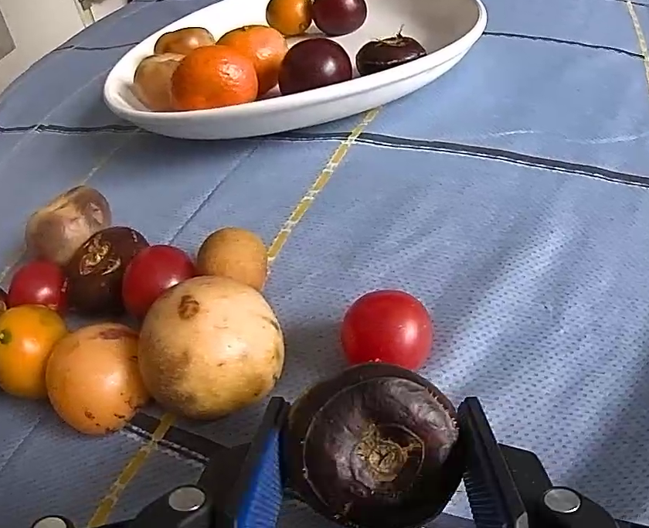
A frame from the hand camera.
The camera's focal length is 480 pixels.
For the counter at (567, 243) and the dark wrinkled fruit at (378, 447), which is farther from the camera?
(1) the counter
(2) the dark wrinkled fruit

1

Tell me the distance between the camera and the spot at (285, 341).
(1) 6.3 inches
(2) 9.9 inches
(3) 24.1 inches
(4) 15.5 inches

1

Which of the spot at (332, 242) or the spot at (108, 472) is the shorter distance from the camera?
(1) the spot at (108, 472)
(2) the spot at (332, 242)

1

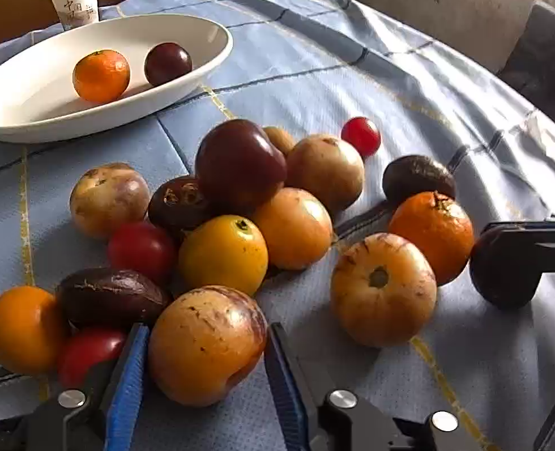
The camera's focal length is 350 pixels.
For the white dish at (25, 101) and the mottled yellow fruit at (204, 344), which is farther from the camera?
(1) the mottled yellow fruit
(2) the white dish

2

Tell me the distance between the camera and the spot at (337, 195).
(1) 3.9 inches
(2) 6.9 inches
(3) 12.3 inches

2

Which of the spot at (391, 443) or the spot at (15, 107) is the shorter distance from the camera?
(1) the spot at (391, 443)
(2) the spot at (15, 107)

1

